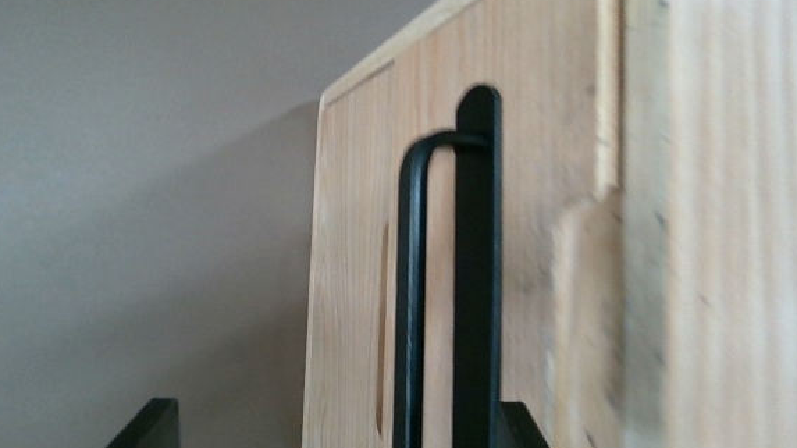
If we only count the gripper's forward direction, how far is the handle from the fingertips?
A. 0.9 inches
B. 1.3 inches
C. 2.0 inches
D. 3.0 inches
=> C.
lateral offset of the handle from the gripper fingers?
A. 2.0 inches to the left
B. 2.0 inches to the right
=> B.
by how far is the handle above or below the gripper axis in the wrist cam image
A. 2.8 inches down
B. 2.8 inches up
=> B.
